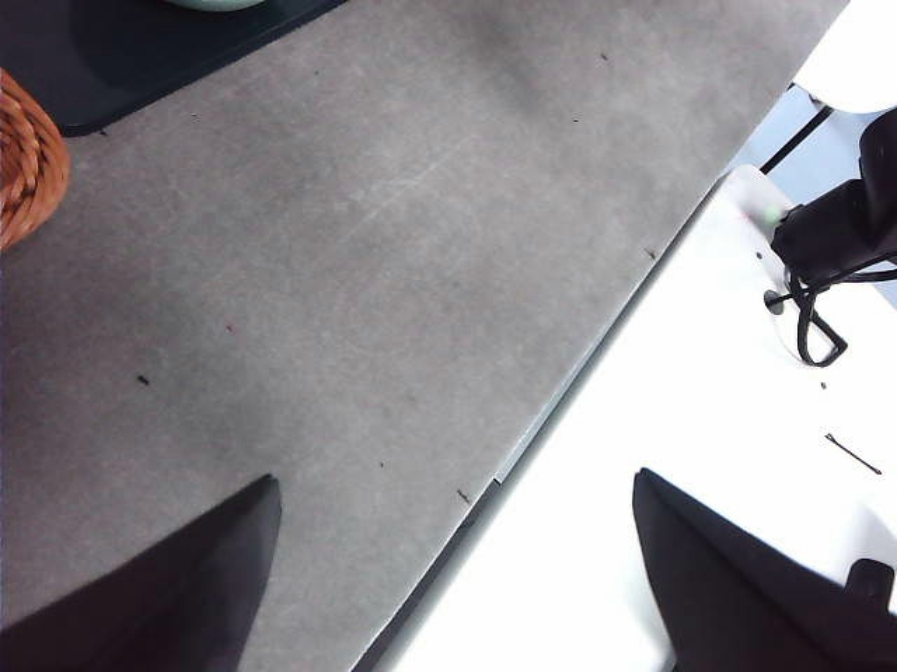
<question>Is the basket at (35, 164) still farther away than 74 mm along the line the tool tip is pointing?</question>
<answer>yep</answer>
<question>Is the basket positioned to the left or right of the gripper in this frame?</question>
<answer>Going by the photo, left.</answer>
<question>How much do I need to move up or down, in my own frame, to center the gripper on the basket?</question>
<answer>Target offset 49 mm up.</answer>
